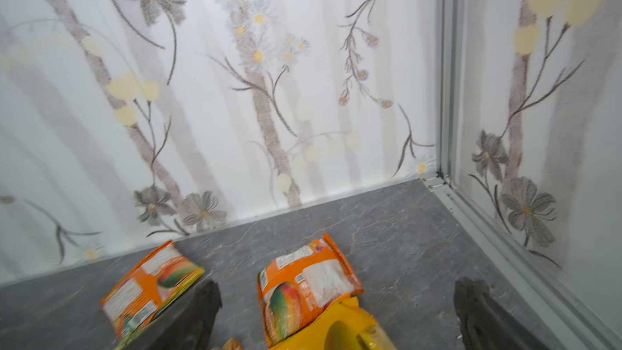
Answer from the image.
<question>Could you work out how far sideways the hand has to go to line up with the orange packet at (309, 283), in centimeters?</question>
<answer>Left by 3.3 centimeters.</answer>
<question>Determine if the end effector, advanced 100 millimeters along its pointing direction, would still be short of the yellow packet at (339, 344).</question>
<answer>Nope.</answer>
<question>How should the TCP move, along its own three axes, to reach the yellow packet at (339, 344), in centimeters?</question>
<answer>Right by 0.6 centimeters / down by 18.1 centimeters / forward by 7.4 centimeters.</answer>
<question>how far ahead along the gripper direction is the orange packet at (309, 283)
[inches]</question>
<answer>About 6.5 inches.</answer>
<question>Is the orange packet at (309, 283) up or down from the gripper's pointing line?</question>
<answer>Down.</answer>
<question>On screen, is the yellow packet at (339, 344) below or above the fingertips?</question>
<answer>Below.</answer>
